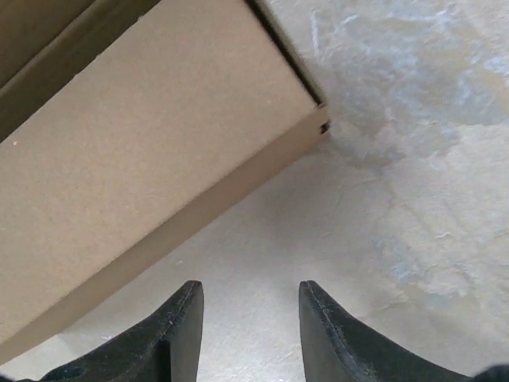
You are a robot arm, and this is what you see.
1. How far is the plain brown cardboard paper box seen at x=187, y=114 from where the fingertips are?
Approx. 6.1 cm.
